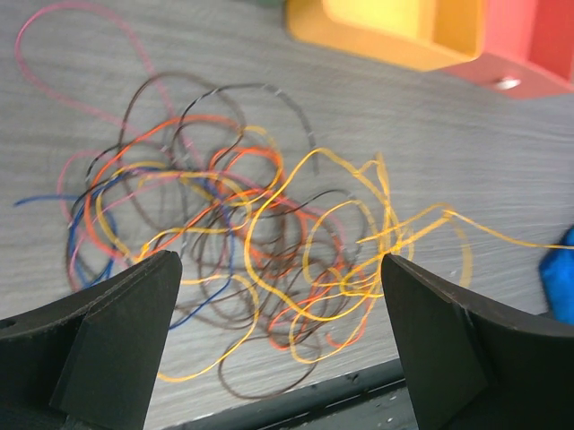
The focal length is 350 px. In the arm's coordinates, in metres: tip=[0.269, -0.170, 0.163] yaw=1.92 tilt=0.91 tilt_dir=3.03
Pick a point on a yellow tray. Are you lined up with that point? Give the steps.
Yellow tray: at (319, 22)
Going straight down, the gripper lands at: (188, 224)
Offset right in the picture ≈ 0.086 m
Offset up in the picture ≈ 0.153 m
Picture right, in the arm's axes = (cos(yaw), sin(yaw)) = (cos(1.92), sin(1.92)) = (-0.342, 0.940)
Picture up, in the arm's axes = (-sin(yaw), cos(yaw)) = (-0.940, -0.342)
Move = offset right × picture right + offset up × picture up = 0.086 × (-0.342, 0.940) + 0.153 × (-0.940, -0.342) = (-0.173, 0.029) m
Goal = tip + move = (0.269, -0.170) + (-0.173, 0.029) = (0.096, -0.141) m
Length of the move = √((-0.173)² + 0.029²) = 0.175 m
Lined up (within 0.02 m)? 0.175 ≥ 0.02, so no
